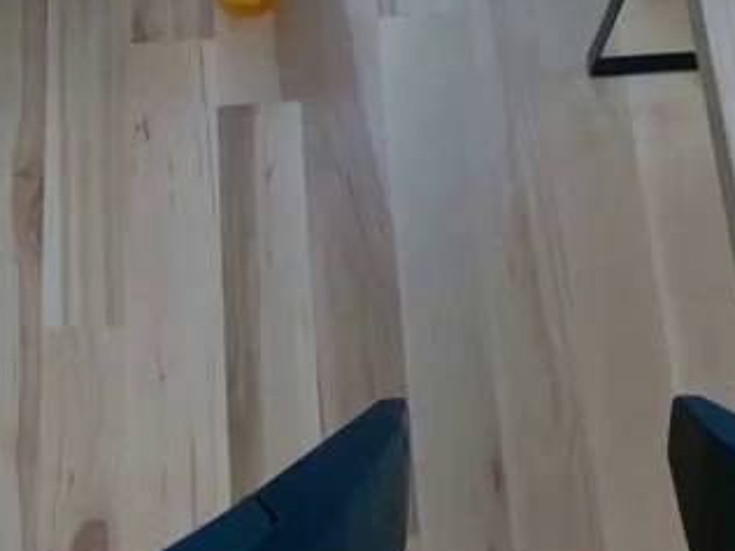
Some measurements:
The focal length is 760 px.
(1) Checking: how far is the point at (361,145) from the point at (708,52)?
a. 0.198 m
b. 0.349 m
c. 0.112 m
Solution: a. 0.198 m
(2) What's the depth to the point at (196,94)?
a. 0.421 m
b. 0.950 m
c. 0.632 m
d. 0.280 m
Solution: a. 0.421 m
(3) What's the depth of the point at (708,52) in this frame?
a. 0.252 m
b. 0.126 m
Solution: a. 0.252 m
